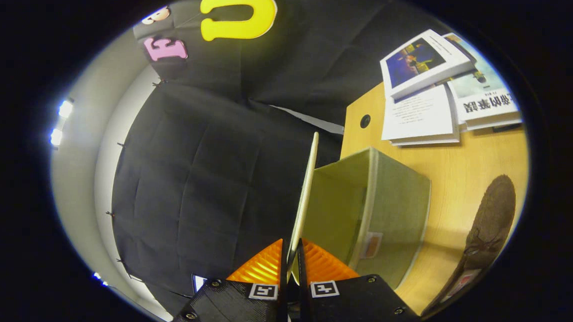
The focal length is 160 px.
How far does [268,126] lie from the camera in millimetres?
976

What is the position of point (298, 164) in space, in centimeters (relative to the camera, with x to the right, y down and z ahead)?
(6.9, 2.6, 96.5)

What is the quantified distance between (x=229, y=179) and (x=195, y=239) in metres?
0.496

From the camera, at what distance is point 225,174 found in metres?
0.901

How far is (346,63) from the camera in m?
0.467

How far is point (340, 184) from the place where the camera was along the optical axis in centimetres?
37.1

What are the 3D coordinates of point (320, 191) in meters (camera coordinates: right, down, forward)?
(0.074, 0.076, 0.349)

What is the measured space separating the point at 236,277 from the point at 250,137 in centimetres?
93.4

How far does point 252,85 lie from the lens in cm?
80.3

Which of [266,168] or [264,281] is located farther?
[266,168]

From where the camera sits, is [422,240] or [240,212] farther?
[240,212]

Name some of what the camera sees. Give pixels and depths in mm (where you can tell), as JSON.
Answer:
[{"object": "dark brown shoe", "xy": [489, 227]}, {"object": "light wooden table", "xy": [461, 163]}, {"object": "box lid", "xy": [306, 192]}, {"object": "olive-green storage box", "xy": [396, 203], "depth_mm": 177}]

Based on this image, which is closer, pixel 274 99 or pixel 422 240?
pixel 422 240

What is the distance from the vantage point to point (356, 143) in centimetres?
57.2

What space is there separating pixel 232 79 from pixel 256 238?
1.060m

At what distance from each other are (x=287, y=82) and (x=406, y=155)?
2.093ft

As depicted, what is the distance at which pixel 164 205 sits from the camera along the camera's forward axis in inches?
31.30

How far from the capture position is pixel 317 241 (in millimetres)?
319
